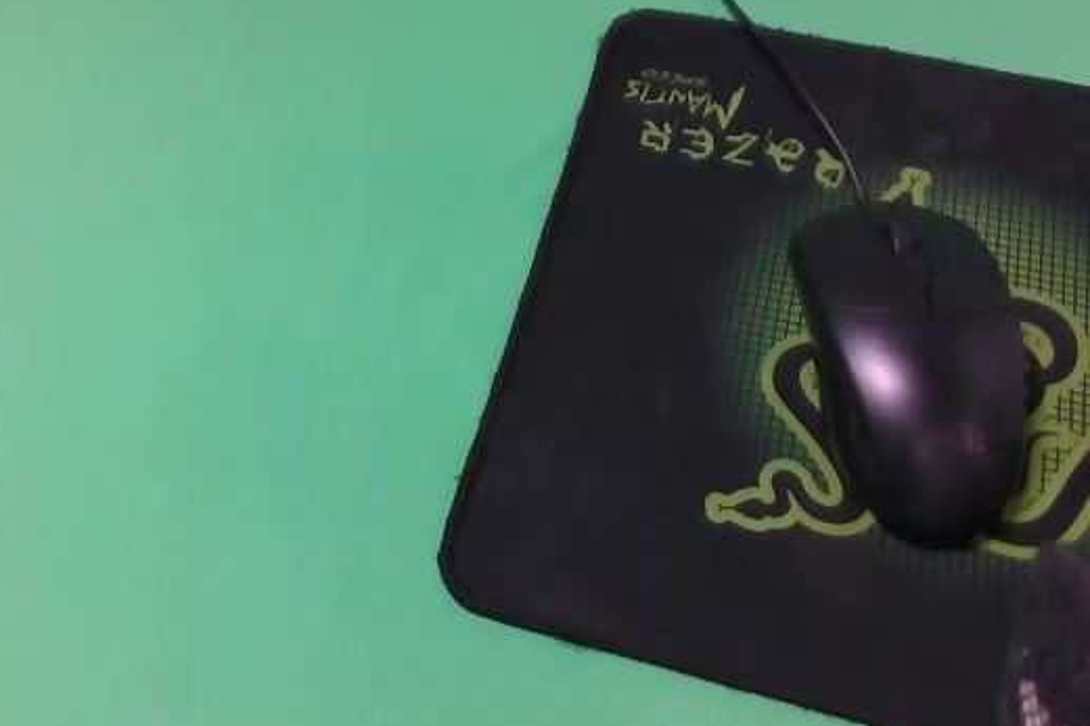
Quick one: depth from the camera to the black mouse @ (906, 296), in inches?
about 14.7 inches
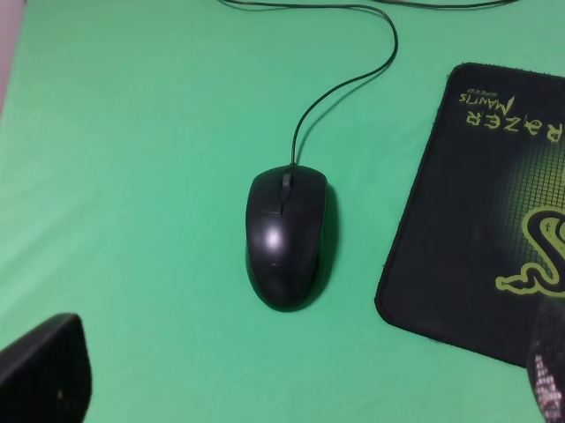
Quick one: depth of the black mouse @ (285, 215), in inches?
about 14.4 inches
